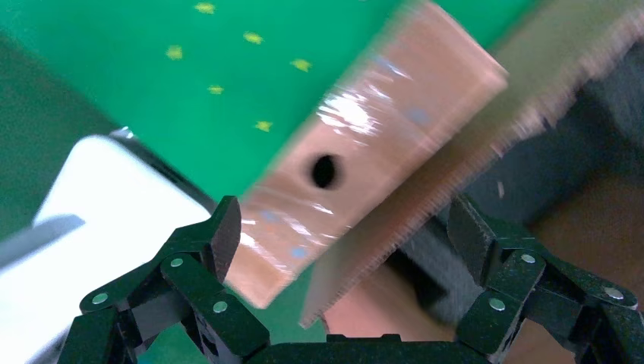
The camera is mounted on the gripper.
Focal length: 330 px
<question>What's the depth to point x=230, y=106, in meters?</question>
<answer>0.391 m</answer>
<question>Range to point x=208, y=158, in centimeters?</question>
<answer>42.1 cm</answer>
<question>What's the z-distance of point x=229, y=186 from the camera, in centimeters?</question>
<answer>43.2 cm</answer>
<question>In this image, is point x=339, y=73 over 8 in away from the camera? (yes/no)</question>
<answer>yes</answer>
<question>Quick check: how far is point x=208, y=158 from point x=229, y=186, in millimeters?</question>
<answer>45 mm</answer>
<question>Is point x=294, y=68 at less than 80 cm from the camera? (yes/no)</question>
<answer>yes</answer>
